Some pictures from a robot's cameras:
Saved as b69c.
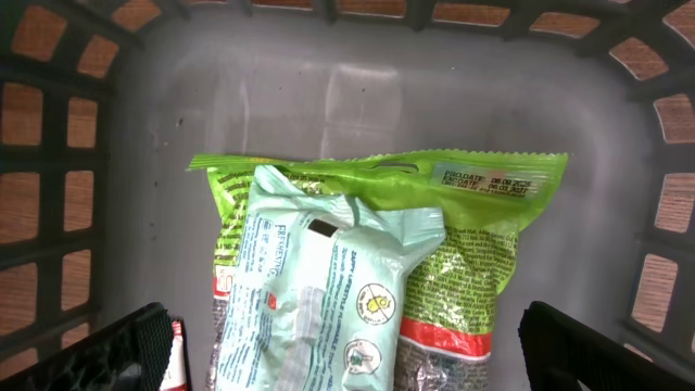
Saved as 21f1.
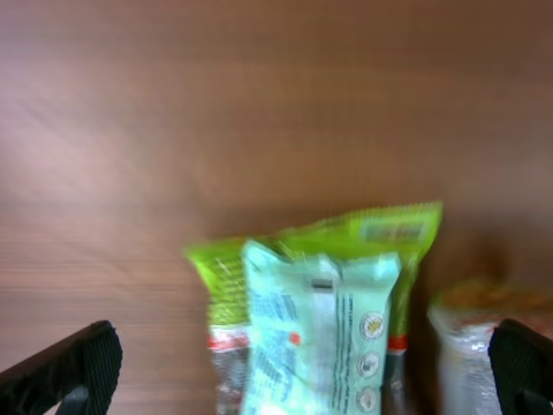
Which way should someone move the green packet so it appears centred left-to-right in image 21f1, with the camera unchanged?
left
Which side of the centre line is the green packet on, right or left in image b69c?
right
